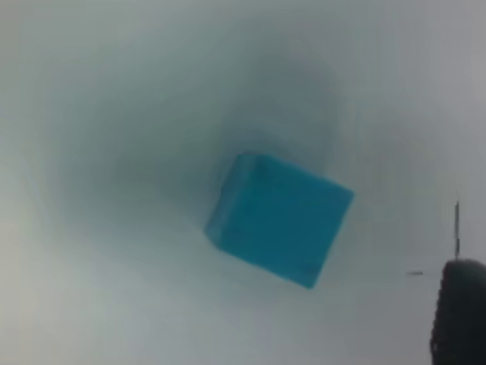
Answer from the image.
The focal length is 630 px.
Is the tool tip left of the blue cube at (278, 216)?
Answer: yes
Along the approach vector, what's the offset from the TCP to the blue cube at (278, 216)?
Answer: approx. 109 mm
